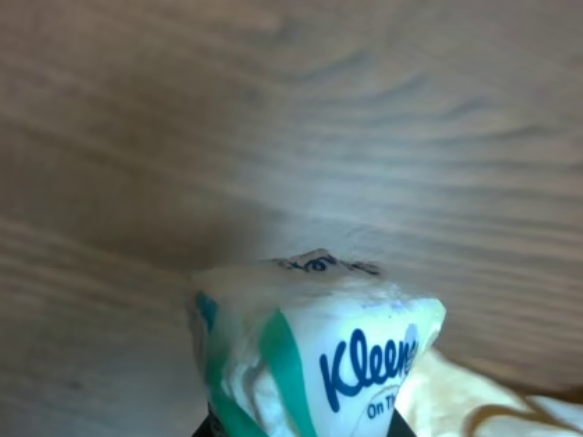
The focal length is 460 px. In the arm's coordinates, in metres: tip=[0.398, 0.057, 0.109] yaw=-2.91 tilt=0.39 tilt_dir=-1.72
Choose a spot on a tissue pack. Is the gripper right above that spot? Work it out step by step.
Tissue pack: at (318, 370)
Going straight down, the gripper lands at: (299, 412)
Gap right in the image ≈ -0.001 m
Gap up in the image ≈ 0.021 m
Image right, in the arm's axes = (cos(yaw), sin(yaw)) = (cos(-2.91), sin(-2.91)) = (-0.973, -0.230)
Image up, in the arm's axes = (-sin(yaw), cos(yaw)) = (0.230, -0.973)
Move = gap right · image right + gap up · image up = -0.001 · (-0.973, -0.230) + 0.021 · (0.230, -0.973) = (0.006, -0.020) m
Goal = tip + move = (0.398, 0.057) + (0.006, -0.020) = (0.404, 0.037) m
Distance to move = √(0.006² + (-0.020)²) = 0.021 m
Lined up (within 0.02 m)? 0.021 ≥ 0.02, so no
